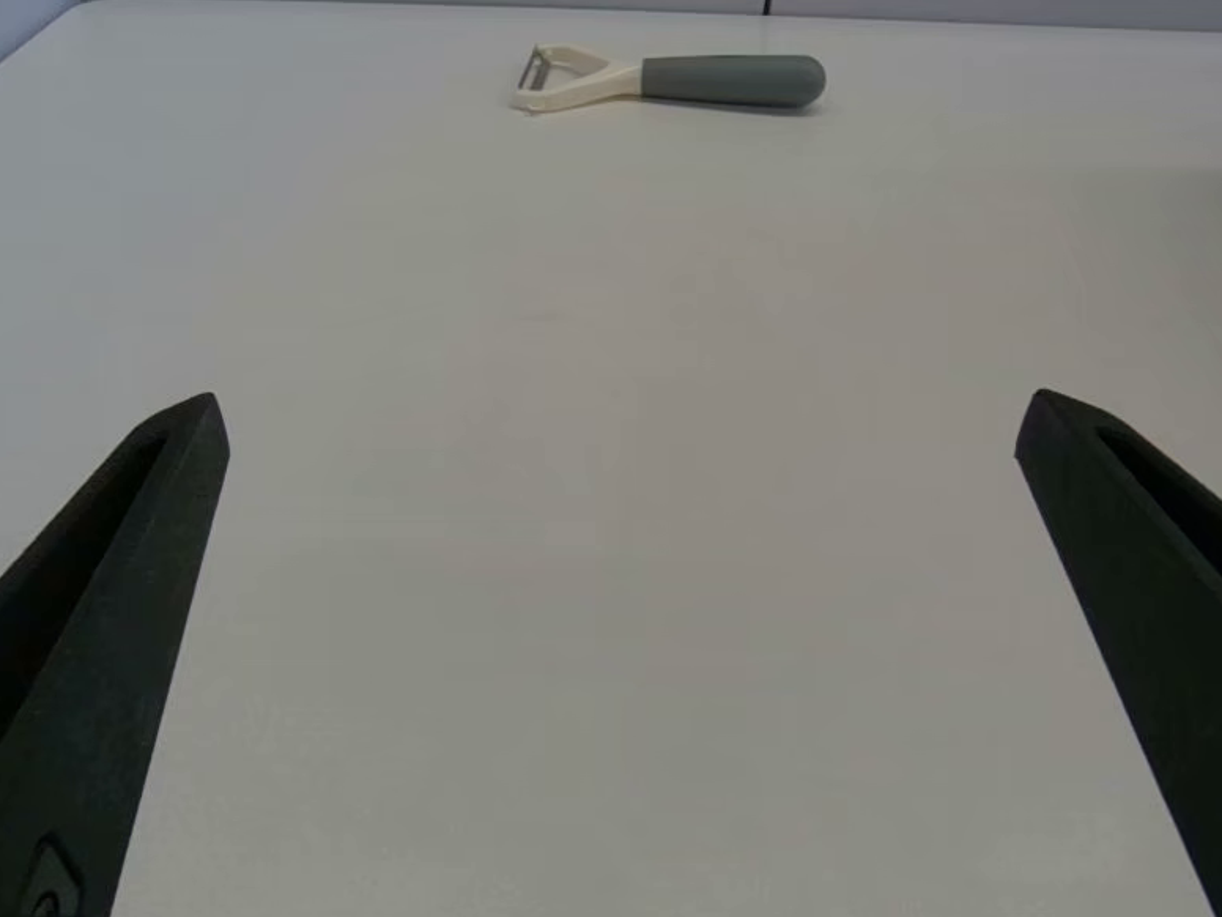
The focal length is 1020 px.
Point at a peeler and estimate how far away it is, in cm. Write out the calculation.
Pixel: (729, 81)
Edge pixels: (520, 78), (824, 78)
Apparent size = 824 - 520 = 304 px
Actual size ≈ 14.4 cm
Depth = focal length · actual size / apparent size = 1020 · 14.4 / 304 = 48.3 cm
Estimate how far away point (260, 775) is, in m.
0.208
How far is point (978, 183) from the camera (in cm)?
42.9
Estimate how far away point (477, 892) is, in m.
0.191
